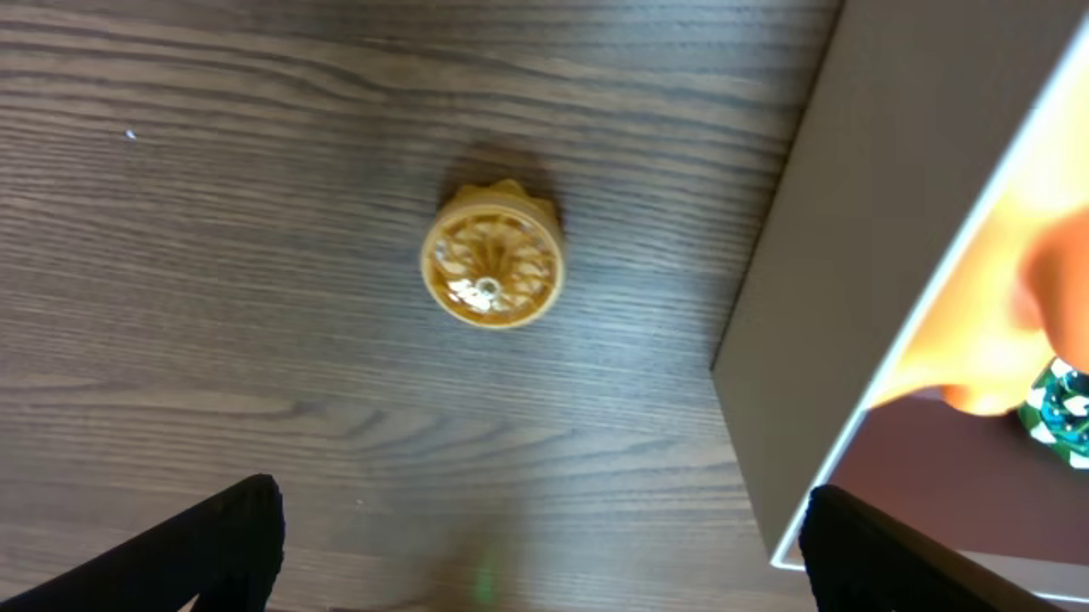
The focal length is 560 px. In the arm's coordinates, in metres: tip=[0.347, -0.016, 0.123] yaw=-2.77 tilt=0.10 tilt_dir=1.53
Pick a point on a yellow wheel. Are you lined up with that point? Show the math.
Yellow wheel: pixel (494, 245)
Where the gripper would land: (558, 239)
Gap right in the image ~ -0.023 m
Gap up in the image ~ -0.003 m
Image right, in the arm's axes = (cos(yaw), sin(yaw)) = (cos(-2.77), sin(-2.77)) = (-0.932, -0.363)
Image up, in the arm's axes = (-sin(yaw), cos(yaw)) = (0.363, -0.932)
Move = gap right * image right + gap up * image up = -0.023 * (-0.932, -0.363) + (-0.003) * (0.363, -0.932) = (0.020, 0.011) m
New position = tip + move = (0.347, -0.016) + (0.020, 0.011) = (0.367, -0.005) m
Distance to move = sqrt(0.020**2 + 0.011**2) = 0.023 m
Lined up (within 0.02 m)? 0.023 >= 0.02, so no
